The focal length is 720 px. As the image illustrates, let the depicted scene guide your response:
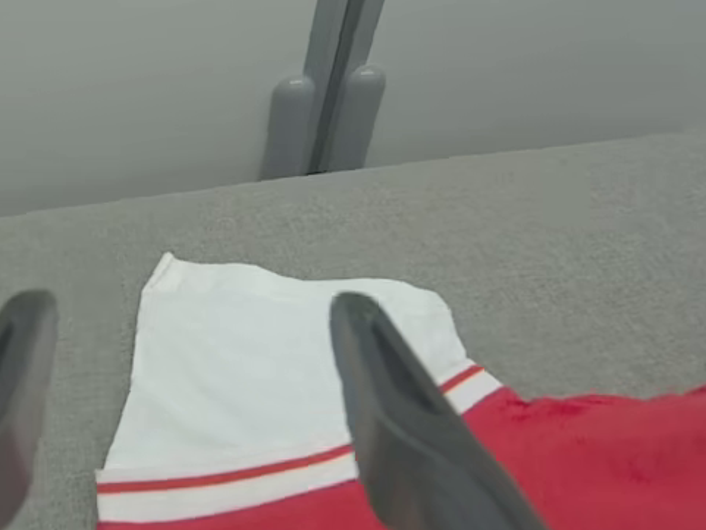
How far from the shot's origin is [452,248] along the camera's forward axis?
14.65 inches

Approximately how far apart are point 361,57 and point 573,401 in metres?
0.45

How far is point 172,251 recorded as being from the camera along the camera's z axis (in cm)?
34.5

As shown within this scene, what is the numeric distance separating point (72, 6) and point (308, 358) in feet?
1.25

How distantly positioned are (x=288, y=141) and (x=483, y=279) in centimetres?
38.9

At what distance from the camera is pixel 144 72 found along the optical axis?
0.59m

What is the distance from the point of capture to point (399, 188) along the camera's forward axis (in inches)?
16.42

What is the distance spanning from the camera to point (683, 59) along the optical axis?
2.653ft

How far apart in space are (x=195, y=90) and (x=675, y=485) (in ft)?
1.59

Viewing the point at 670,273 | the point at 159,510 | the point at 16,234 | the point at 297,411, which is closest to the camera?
the point at 159,510

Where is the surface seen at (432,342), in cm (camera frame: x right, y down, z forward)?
(3.2, 3.3, 31.4)

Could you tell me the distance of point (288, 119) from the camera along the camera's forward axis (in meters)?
0.68

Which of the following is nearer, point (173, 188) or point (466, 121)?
point (173, 188)

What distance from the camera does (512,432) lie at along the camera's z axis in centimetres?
28.6

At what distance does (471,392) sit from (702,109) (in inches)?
27.97

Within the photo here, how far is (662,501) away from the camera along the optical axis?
0.28m

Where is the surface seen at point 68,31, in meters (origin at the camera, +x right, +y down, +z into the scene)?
(-0.224, -0.187, 0.538)

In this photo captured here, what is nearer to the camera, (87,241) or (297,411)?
(297,411)

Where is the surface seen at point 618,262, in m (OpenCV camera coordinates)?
(0.127, -0.001, 0.381)

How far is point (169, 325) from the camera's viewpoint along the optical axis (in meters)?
0.30

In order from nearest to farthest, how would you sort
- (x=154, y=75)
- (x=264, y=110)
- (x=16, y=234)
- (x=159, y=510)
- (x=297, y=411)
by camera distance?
1. (x=159, y=510)
2. (x=297, y=411)
3. (x=16, y=234)
4. (x=154, y=75)
5. (x=264, y=110)

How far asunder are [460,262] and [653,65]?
0.55 m

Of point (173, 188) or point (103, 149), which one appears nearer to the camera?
point (103, 149)
